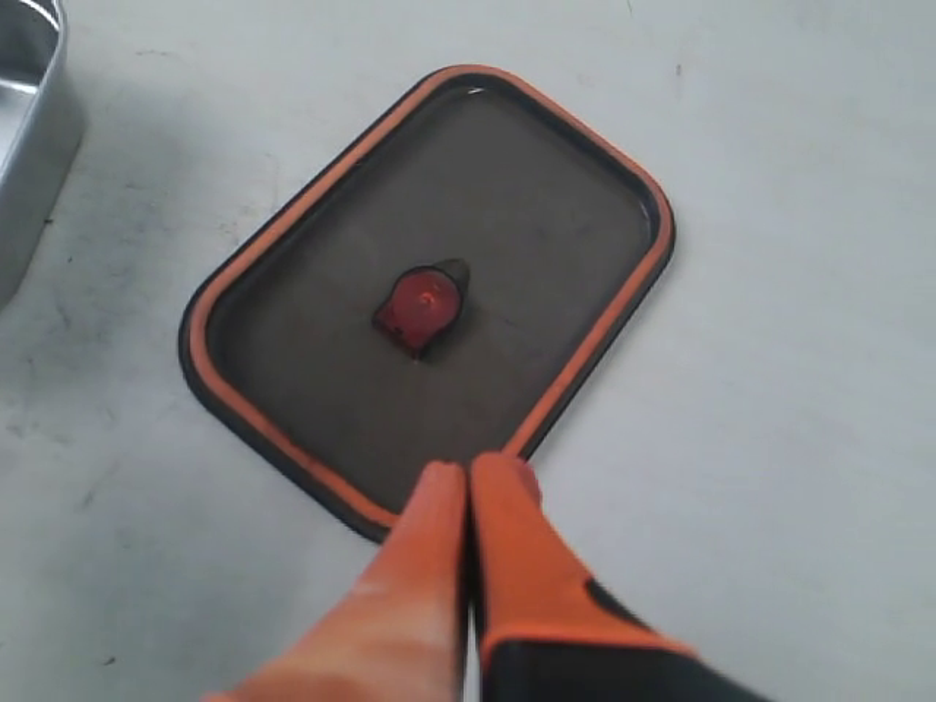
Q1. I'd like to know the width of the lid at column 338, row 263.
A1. 0.158 meters

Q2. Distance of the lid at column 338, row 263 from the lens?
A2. 0.337 meters

